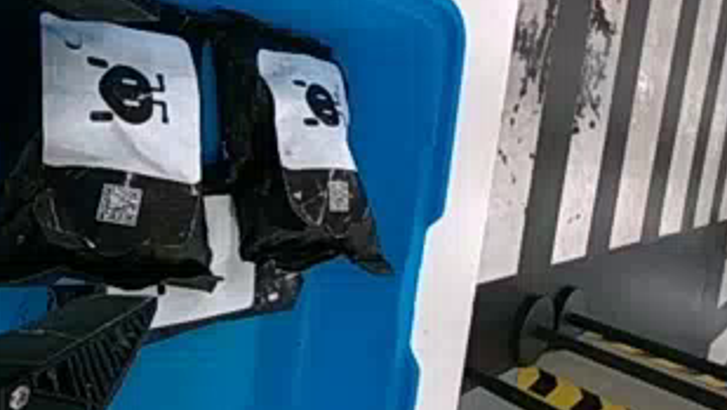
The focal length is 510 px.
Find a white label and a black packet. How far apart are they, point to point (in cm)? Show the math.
White label: pixel (302, 78), depth ≈ 25.9 cm
Black packet: pixel (302, 206), depth ≈ 22.5 cm
Difference in the image plane ≈ 6.1 cm
Depth difference = 25.9 - 22.5 = 3.4 cm
Straight-line distance = sqrt(difference in the image plane^2 + depth difference^2) = sqrt(6.1^2 + 3.4^2) = 7.0 cm
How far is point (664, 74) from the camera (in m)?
3.086
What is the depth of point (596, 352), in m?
2.090
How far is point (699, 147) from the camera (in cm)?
392.0
